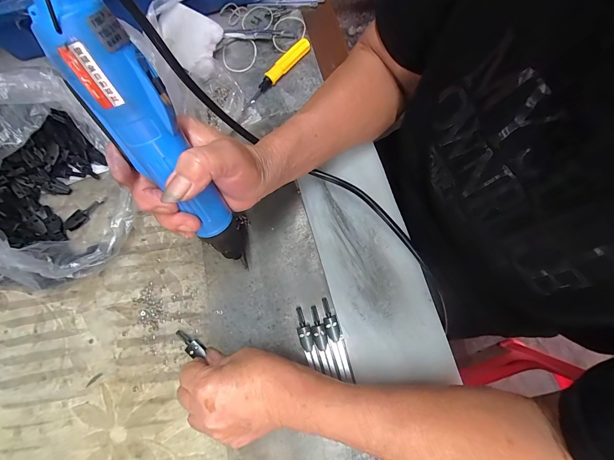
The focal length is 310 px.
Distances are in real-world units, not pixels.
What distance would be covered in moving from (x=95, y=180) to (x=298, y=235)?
240 mm

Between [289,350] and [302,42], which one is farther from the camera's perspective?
[302,42]

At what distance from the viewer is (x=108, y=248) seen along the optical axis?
31.1 centimetres

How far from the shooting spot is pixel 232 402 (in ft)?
0.779

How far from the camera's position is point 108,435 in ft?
0.971

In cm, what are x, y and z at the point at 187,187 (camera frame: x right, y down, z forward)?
(-7.4, -2.7, 19.5)

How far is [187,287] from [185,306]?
19mm

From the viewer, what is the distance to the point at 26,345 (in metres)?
0.316

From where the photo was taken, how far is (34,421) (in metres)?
0.299

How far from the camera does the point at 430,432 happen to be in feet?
0.711

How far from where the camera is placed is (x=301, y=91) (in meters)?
0.373

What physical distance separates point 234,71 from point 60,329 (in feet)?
1.124

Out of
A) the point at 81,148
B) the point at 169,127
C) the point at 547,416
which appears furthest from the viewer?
the point at 81,148

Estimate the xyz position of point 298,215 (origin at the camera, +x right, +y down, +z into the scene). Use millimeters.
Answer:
(-9, -15, 340)

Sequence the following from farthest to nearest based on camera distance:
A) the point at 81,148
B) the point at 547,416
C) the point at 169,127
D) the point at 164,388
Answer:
the point at 81,148 → the point at 164,388 → the point at 547,416 → the point at 169,127

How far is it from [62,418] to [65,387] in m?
0.027

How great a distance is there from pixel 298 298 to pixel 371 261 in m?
0.083

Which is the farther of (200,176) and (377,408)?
(377,408)

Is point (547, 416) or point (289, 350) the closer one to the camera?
point (547, 416)

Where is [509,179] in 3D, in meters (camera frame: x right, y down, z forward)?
(0.142, -0.036, 0.219)

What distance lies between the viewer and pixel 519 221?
0.216 metres

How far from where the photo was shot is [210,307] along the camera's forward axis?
322mm

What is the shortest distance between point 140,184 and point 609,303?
300 mm
